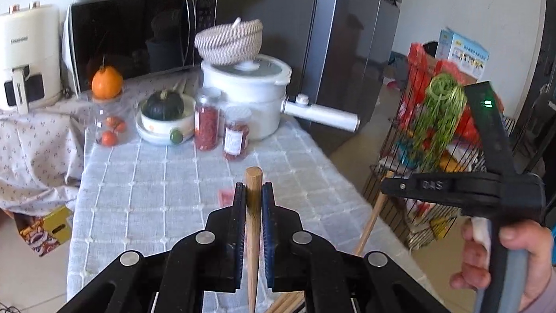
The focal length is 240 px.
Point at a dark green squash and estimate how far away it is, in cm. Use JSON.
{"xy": [166, 106], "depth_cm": 58.0}
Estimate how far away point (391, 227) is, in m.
0.638
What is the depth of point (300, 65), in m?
0.781
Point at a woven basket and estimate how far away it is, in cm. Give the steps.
Position in the image: (230, 41)
Endpoints: (198, 52), (262, 33)
Apparent size = √((262 - 198)² + (52 - 33)²) = 67 px
Actual size ≈ 16.7 cm
Distance = focal length · actual size / apparent size = 240 · 16.7 / 67 = 59.8 cm
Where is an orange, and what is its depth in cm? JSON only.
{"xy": [107, 83], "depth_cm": 48.6}
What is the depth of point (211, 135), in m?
0.587
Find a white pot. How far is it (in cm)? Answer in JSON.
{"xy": [252, 94], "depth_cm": 56.7}
